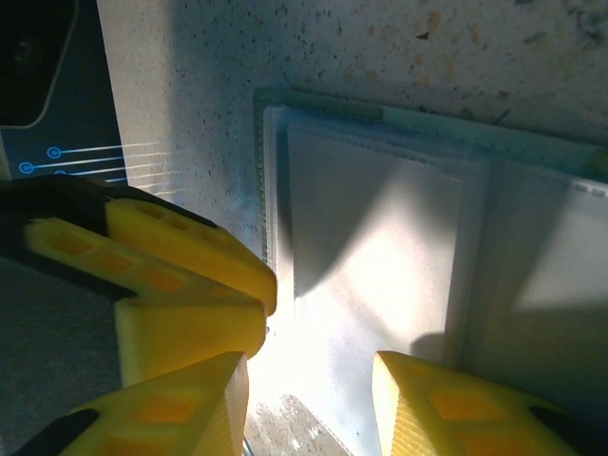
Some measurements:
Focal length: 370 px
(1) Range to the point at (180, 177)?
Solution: Looks like 27.4 cm.
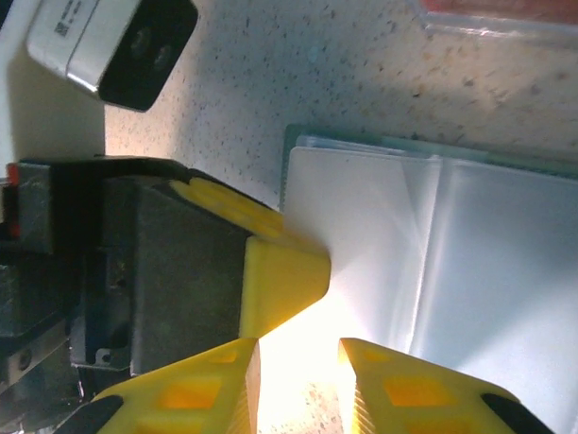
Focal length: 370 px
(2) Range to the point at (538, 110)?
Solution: Looks like 10.9 cm.
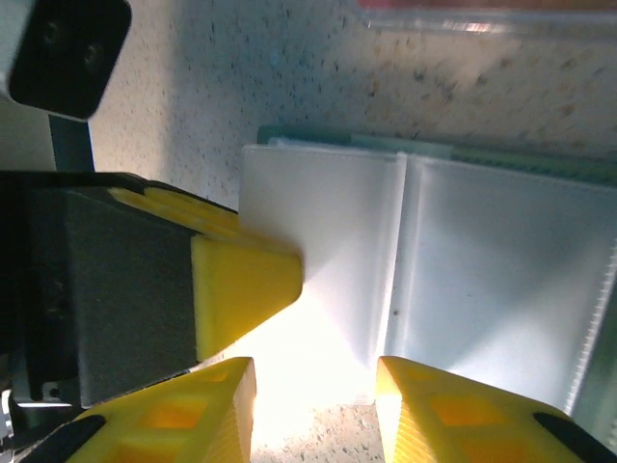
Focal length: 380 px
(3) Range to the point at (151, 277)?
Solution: Looks like 9.7 cm.
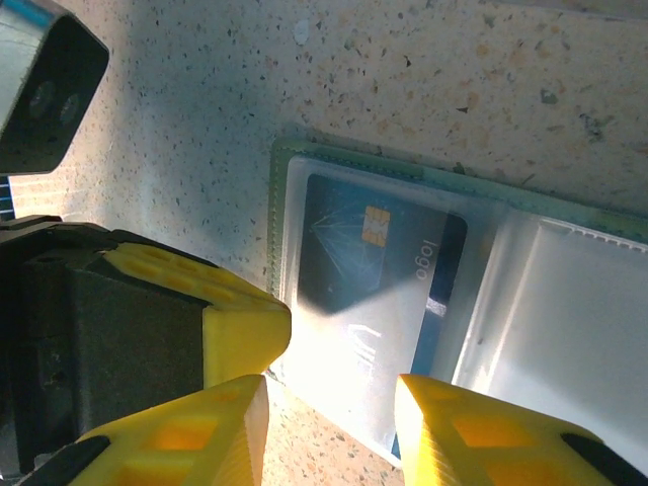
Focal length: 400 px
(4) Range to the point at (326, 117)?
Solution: Looks like 13.3 cm.
